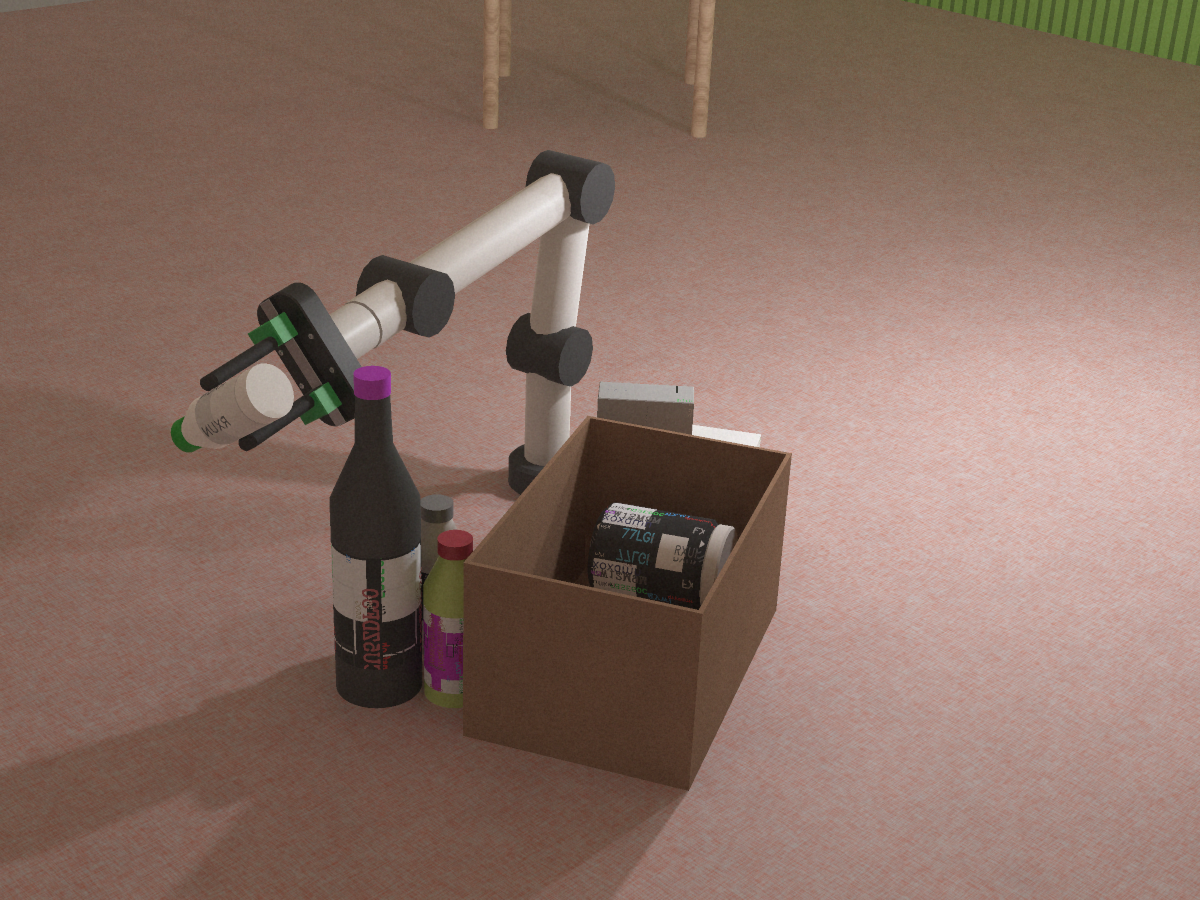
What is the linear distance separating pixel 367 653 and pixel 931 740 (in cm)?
49.0

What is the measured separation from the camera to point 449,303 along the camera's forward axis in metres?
1.59

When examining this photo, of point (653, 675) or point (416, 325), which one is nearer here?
point (653, 675)

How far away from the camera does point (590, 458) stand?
1.64m

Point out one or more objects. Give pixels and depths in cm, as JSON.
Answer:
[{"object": "bottle", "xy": [234, 409], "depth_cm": 135.4}]

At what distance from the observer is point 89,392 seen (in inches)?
79.60

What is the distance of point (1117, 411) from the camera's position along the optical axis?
6.845ft

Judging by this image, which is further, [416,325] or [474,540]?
[474,540]

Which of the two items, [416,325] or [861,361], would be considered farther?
[861,361]

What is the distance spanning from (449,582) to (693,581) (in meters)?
0.23

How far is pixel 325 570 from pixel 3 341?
0.72 meters

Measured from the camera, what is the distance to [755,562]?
4.885ft

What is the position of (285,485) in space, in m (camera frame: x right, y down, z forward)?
(-0.339, 0.038, 1.832)

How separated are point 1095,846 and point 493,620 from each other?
0.51 metres

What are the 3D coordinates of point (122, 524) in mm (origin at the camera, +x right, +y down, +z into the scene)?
(-490, 76, 1742)

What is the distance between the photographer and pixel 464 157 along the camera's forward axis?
9.592ft

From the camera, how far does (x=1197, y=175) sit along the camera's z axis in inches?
117.93

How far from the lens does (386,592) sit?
1.42 meters
